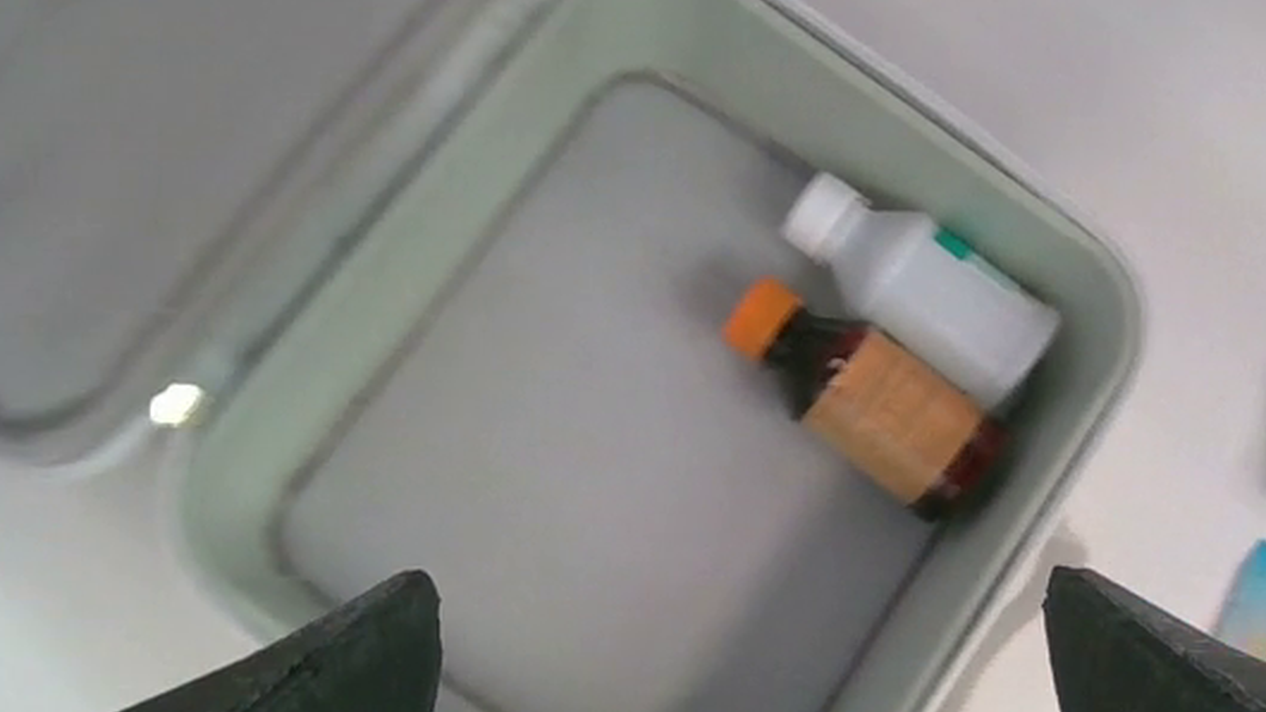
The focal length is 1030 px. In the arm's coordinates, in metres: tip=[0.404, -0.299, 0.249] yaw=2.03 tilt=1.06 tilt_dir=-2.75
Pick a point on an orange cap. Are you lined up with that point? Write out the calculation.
Orange cap: at (767, 304)
Going straight down, the gripper lands at: (680, 631)
Gap right in the picture ~ 0.028 m
Gap up in the picture ~ 0.111 m
Picture right, in the arm's axes = (cos(yaw), sin(yaw)) = (cos(2.03), sin(2.03)) = (-0.443, 0.896)
Picture up, in the arm's axes = (-sin(yaw), cos(yaw)) = (-0.896, -0.443)
Move = gap right * picture right + gap up * picture up = 0.028 * (-0.443, 0.896) + 0.111 * (-0.896, -0.443) = (-0.112, -0.024) m
New position = tip + move = (0.404, -0.299) + (-0.112, -0.024) = (0.292, -0.323) m
Length of the move = sqrt((-0.112)**2 + (-0.024)**2) = 0.115 m
Lined up (within 0.02 m)? 0.115 >= 0.02, so no
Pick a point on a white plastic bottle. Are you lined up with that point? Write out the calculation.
White plastic bottle: at (916, 280)
Going straight down, the gripper lands at: (680, 631)
Gap right in the picture ~ 0.079 m
Gap up in the picture ~ 0.118 m
Picture right, in the arm's axes = (cos(yaw), sin(yaw)) = (cos(2.03), sin(2.03)) = (-0.443, 0.896)
Picture up, in the arm's axes = (-sin(yaw), cos(yaw)) = (-0.896, -0.443)
Move = gap right * picture right + gap up * picture up = 0.079 * (-0.443, 0.896) + 0.118 * (-0.896, -0.443) = (-0.141, 0.019) m
New position = tip + move = (0.404, -0.299) + (-0.141, 0.019) = (0.263, -0.280) m
Length of the move = sqrt((-0.141)**2 + 0.019**2) = 0.142 m
Lined up (within 0.02 m)? 0.142 >= 0.02, so no
